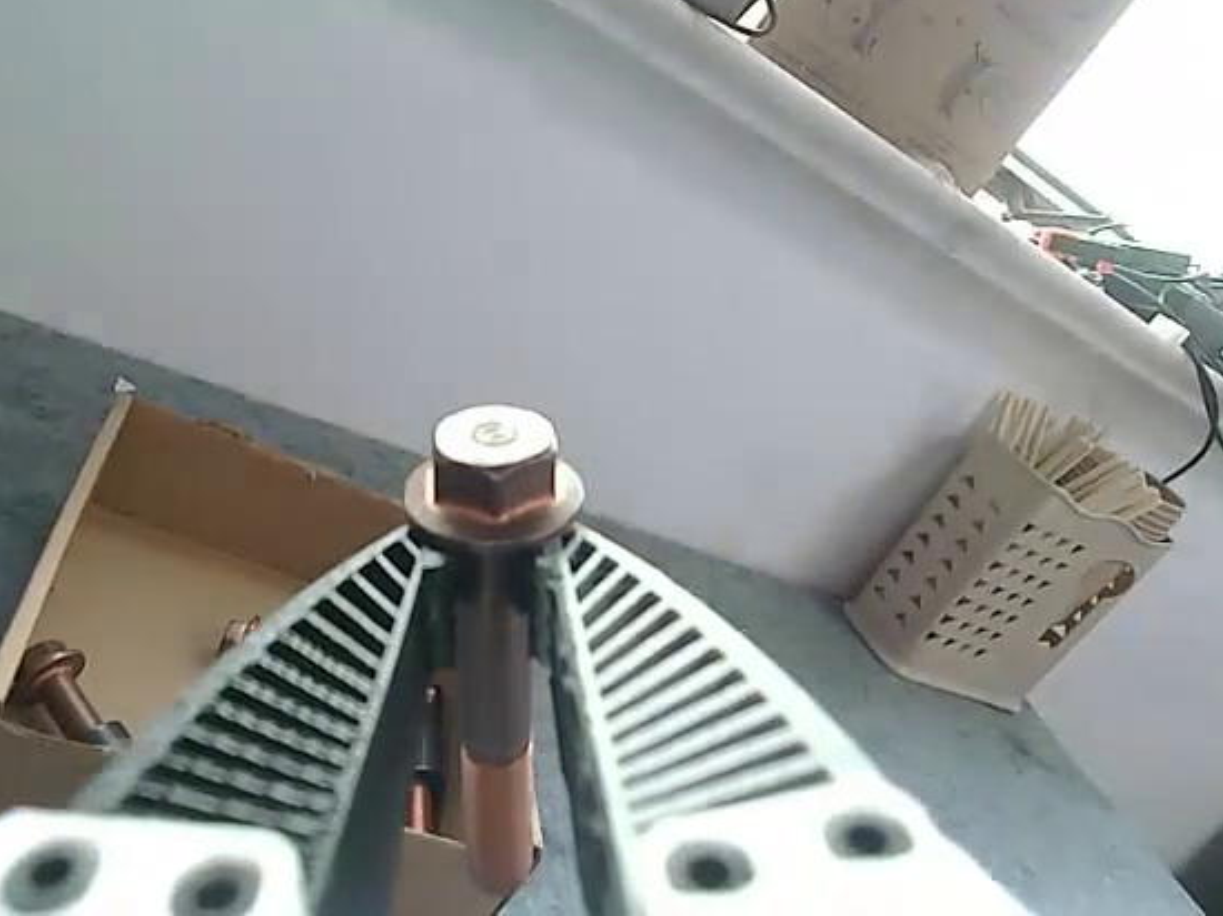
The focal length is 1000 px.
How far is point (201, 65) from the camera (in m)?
0.42
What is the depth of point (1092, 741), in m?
0.75
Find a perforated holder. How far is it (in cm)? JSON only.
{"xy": [1008, 570], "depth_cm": 57.2}
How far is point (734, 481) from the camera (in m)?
0.61
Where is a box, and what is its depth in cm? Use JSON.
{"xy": [154, 585], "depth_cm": 35.8}
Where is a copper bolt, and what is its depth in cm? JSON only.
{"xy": [490, 608], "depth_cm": 12.3}
